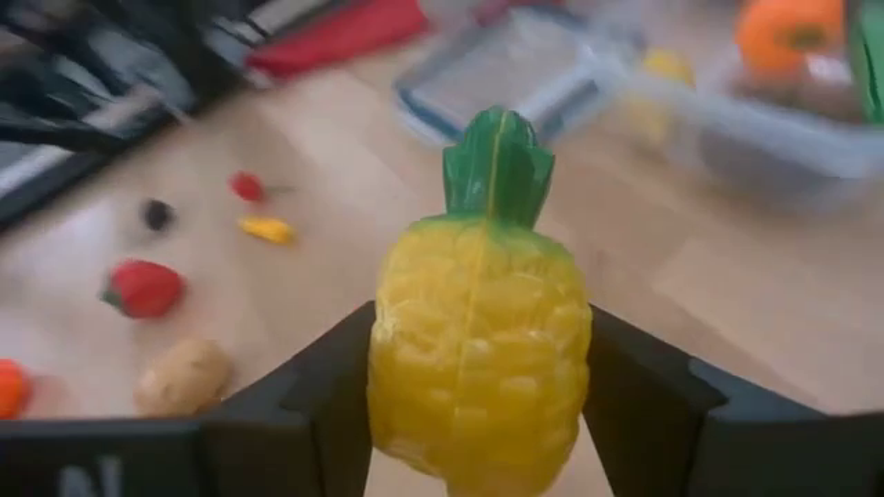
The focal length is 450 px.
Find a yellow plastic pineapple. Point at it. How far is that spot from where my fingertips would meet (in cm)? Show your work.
Where the fingertips would meet: pixel (483, 323), depth ≈ 10.9 cm
Yellow plastic pineapple: pixel (479, 373), depth ≈ 7.8 cm
Ahead = object depth - fingertip depth = 7.8 - 10.9 = -3.1 cm
Right of the fingertips ≈ -0.4 cm
Down from the fingertips ≈ 0.4 cm
Distance = sqrt(ahead^2 + right^2 + down^2) = sqrt((-3.1)^2 + (-0.4)^2 + 0.4^2) = 3.2 cm
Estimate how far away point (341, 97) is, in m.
0.47
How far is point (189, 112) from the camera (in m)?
0.55
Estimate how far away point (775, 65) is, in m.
0.28
